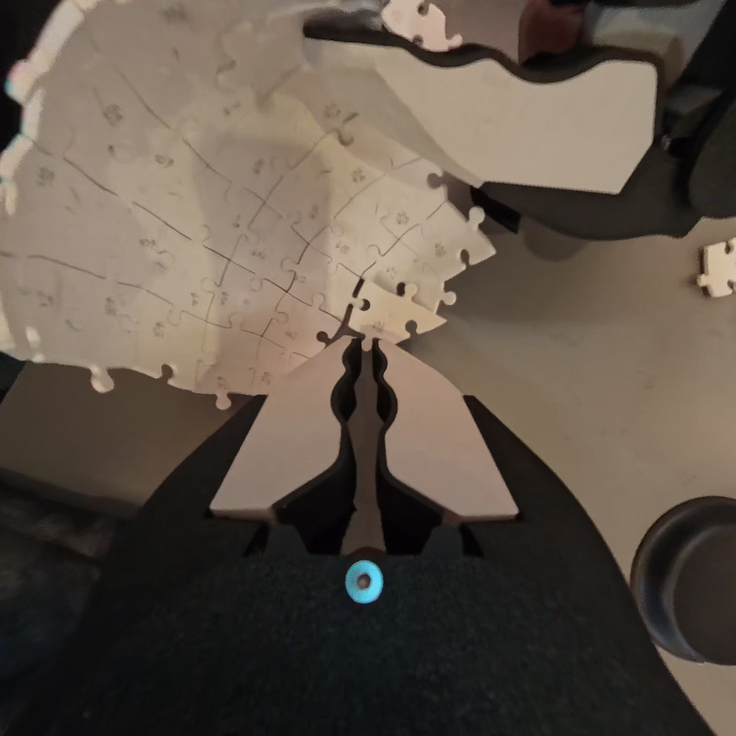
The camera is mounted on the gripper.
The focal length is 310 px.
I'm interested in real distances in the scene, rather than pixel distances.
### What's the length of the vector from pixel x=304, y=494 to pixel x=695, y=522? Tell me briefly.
Somewhere around 21.5cm.

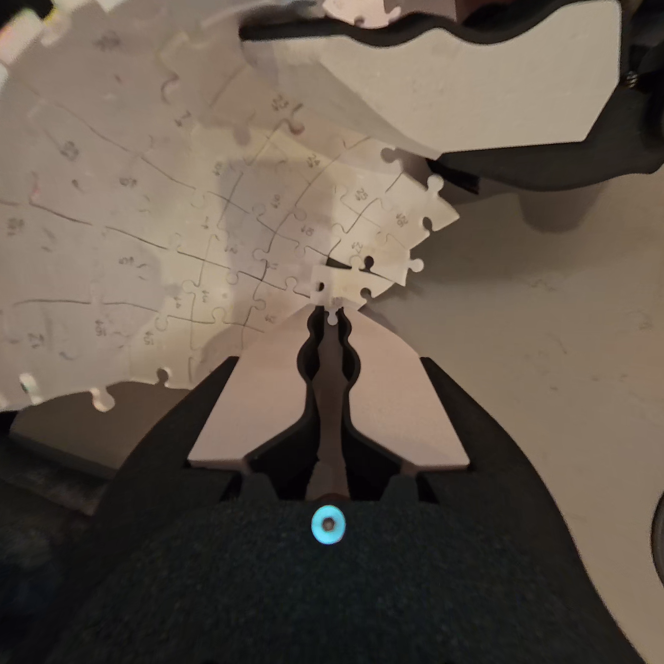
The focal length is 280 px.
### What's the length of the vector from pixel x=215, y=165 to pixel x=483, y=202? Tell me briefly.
Somewhere around 12.7cm.

